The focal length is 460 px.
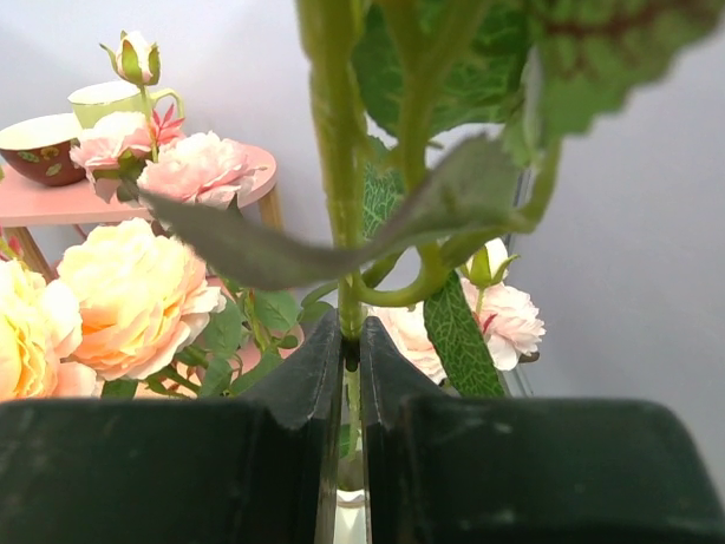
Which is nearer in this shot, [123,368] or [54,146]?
[123,368]

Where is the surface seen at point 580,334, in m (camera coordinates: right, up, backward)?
(0.287, -0.083, -0.610)

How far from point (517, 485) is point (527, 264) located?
0.788 m

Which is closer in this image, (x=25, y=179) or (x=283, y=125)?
(x=25, y=179)

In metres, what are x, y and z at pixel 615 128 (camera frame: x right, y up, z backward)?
(0.284, 0.162, -0.515)

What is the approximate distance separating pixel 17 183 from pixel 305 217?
16.30 inches

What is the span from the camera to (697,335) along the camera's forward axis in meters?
0.411

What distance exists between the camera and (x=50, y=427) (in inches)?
1.28

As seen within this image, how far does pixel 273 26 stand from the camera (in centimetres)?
62.4

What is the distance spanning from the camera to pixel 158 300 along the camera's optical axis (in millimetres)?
201

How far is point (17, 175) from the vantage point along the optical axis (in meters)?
0.605

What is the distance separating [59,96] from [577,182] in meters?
0.735

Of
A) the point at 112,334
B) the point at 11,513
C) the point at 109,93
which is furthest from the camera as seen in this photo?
the point at 109,93

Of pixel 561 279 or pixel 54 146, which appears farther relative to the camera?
pixel 561 279

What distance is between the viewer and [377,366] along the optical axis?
9.6 centimetres

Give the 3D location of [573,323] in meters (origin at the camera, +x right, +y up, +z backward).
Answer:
(0.287, -0.071, -0.630)

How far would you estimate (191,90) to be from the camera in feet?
2.191

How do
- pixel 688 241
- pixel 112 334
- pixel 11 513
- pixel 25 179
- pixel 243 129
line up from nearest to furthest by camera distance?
pixel 11 513
pixel 112 334
pixel 688 241
pixel 25 179
pixel 243 129

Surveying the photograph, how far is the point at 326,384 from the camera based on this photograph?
9.3 centimetres

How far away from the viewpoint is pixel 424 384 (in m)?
0.089

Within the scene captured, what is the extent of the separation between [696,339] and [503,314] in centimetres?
24.9

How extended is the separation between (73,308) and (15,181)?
55.3 centimetres

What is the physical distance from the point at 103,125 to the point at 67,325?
187 mm
